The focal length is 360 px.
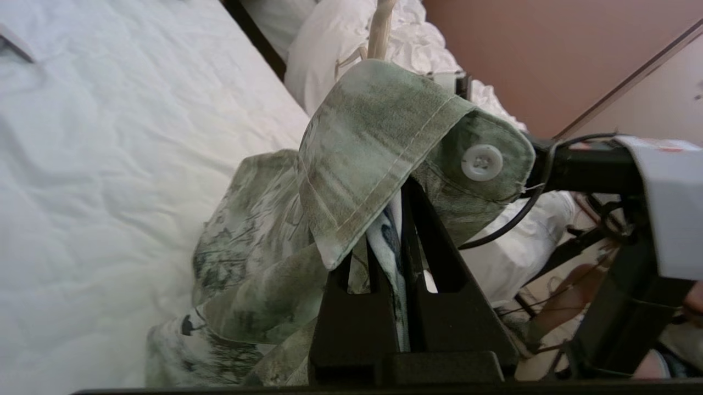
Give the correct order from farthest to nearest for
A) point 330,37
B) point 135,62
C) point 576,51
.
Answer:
1. point 576,51
2. point 330,37
3. point 135,62

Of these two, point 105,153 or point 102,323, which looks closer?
point 102,323

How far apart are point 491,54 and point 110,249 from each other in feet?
10.426

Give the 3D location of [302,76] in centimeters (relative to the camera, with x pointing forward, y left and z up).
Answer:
(118.1, 16.5, 42.6)

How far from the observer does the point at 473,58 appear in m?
2.973

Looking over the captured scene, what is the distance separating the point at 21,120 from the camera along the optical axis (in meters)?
0.475

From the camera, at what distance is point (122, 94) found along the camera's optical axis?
58.7 cm

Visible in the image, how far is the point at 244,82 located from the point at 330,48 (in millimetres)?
452

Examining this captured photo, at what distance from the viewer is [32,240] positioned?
0.393m

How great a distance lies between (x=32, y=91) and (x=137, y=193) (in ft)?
0.739

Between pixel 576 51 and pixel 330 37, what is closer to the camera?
pixel 330 37

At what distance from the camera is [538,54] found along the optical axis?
2.829 meters

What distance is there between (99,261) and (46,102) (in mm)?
280

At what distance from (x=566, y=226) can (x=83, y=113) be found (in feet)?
5.692

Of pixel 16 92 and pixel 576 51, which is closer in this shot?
pixel 16 92

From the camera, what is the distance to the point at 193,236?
488 millimetres

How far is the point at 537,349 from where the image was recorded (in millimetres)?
1854

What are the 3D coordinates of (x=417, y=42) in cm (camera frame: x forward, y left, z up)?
(147.8, -27.1, 67.6)

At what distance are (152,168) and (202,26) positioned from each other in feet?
1.555

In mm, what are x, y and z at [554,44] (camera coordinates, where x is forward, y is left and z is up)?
(2774, -1592, 1261)

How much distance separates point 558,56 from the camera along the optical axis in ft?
9.185

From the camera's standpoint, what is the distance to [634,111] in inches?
114.67

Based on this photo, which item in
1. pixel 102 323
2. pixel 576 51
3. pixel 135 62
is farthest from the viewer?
pixel 576 51
